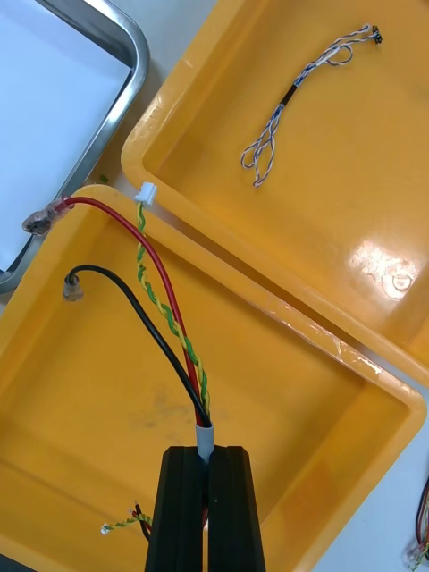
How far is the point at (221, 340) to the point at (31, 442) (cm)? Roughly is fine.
around 21 centimetres
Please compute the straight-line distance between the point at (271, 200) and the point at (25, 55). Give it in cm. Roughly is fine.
around 24 centimetres
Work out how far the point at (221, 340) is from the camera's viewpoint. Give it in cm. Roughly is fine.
around 34 centimetres
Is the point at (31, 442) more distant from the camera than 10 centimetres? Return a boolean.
true
